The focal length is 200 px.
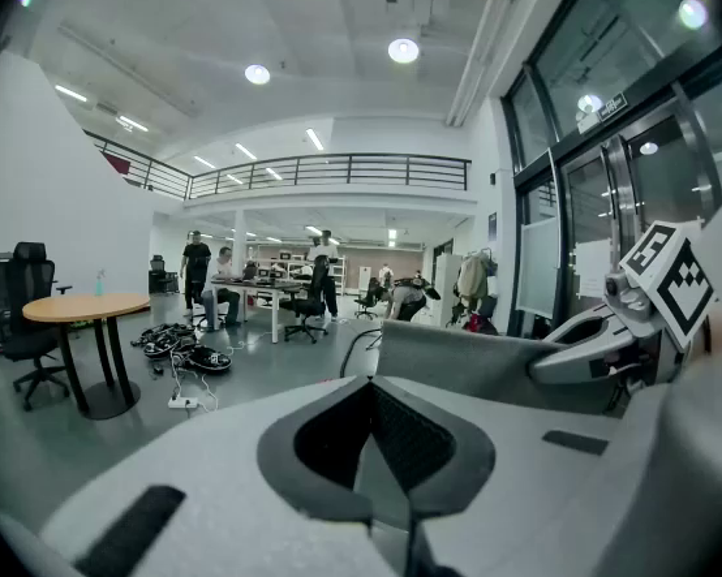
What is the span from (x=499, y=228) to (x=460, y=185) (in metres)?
1.749

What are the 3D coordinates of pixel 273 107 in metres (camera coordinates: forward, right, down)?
(3.774, -2.366, -4.742)

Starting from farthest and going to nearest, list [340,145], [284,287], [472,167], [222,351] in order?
1. [340,145]
2. [472,167]
3. [284,287]
4. [222,351]

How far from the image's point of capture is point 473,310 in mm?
3240

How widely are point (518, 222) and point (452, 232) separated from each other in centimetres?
309.0

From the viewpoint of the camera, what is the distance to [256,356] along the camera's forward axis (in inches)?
82.31

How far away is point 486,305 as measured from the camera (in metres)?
2.521

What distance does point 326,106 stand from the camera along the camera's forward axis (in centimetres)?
372.9

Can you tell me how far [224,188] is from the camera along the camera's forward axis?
4.517m

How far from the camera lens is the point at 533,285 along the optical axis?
2.219m

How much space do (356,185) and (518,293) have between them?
3.616 metres

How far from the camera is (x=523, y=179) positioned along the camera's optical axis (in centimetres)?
217.6

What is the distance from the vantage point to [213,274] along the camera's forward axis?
9.220ft

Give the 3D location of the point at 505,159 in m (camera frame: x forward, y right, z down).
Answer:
(2.421, 2.381, -2.132)

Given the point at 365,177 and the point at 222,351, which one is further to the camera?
the point at 365,177

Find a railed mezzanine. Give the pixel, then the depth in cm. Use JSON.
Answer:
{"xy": [329, 173], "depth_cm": 414.4}

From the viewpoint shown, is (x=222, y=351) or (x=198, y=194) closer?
(x=222, y=351)

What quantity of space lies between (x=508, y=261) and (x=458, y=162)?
106.20 inches
